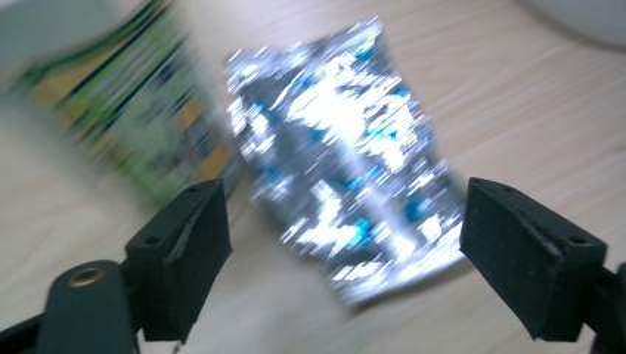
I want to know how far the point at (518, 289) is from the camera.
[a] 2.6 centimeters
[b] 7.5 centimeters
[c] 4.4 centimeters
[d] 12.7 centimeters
b
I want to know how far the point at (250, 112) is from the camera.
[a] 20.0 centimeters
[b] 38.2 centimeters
a
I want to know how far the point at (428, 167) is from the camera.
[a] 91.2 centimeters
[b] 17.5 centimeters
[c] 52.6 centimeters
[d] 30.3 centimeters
b
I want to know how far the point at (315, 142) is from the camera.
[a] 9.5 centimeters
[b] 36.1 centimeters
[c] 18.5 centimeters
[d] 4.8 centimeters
c
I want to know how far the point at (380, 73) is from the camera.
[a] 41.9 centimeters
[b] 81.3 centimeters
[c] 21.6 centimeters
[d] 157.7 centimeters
c
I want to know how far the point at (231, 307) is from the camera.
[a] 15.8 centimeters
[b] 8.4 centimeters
a
